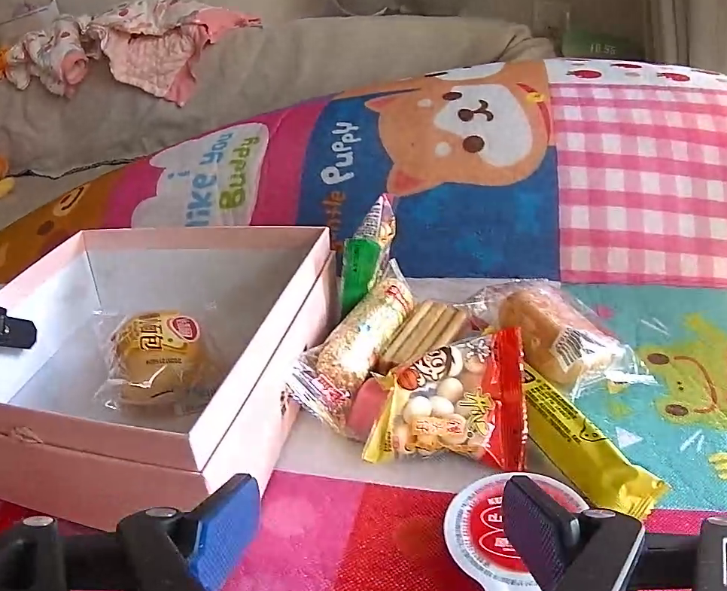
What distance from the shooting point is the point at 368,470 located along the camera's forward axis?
256 millimetres

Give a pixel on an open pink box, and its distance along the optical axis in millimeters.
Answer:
(71, 446), 195 millimeters

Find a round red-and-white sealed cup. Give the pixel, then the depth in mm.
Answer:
[485,543], 195 mm

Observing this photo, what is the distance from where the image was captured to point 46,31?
1137 millimetres

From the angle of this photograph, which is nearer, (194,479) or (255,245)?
(194,479)

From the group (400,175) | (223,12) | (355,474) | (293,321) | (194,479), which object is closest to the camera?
(194,479)

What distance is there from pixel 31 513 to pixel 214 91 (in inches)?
40.67

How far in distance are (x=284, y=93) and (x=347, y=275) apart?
2.737 feet

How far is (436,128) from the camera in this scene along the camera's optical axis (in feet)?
1.429

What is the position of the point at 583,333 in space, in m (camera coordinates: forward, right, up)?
(0.276, 0.114, -0.018)

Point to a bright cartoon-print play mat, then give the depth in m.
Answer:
(665,197), 0.374 m

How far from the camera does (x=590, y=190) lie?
38.8 cm

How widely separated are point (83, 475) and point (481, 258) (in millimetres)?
298

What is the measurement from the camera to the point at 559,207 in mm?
391

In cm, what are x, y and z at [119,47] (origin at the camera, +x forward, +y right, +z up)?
(108.4, -54.0, 56.1)

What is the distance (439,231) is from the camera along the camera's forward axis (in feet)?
1.343

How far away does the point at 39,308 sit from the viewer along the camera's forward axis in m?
0.337

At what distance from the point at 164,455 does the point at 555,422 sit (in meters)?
0.170

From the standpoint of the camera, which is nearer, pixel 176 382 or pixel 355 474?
pixel 355 474

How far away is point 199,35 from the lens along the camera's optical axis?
1.048 m
